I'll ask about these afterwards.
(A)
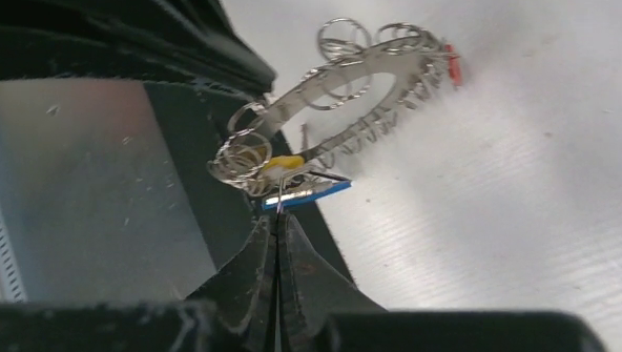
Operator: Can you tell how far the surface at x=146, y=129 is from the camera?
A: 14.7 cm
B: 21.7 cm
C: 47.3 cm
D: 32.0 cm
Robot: C
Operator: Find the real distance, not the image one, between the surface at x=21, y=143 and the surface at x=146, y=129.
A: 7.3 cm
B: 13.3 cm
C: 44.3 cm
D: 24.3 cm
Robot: D
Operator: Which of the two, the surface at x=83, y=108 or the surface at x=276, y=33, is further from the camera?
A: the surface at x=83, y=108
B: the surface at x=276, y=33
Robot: A
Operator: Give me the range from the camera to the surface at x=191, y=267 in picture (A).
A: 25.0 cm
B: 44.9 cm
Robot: B
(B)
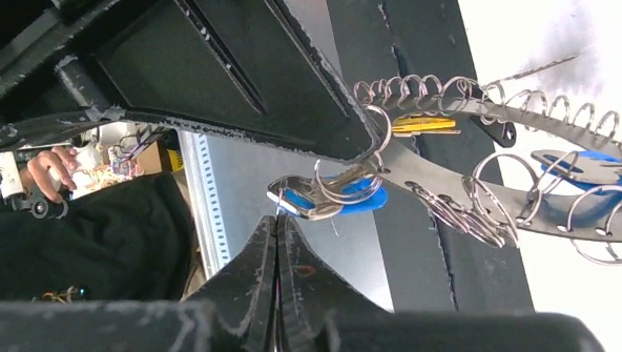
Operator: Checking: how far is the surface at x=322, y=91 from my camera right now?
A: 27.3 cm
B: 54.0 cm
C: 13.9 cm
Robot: C
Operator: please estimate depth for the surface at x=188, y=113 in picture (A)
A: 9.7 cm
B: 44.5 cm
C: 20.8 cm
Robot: B
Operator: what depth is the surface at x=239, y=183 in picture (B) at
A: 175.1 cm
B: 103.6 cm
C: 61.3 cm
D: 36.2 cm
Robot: C
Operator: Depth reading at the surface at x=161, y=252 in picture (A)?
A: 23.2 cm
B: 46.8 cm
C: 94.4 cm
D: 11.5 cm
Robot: B
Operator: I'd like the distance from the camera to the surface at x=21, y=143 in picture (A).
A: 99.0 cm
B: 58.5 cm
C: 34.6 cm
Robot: B
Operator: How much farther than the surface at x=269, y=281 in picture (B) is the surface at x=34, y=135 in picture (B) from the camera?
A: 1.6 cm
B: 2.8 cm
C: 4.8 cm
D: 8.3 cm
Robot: C
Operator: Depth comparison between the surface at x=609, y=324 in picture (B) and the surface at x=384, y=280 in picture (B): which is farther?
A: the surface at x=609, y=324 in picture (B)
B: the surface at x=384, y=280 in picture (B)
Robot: B
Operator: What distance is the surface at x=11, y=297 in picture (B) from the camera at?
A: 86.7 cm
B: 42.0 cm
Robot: A
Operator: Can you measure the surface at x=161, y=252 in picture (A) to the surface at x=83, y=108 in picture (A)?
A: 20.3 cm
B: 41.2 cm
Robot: A
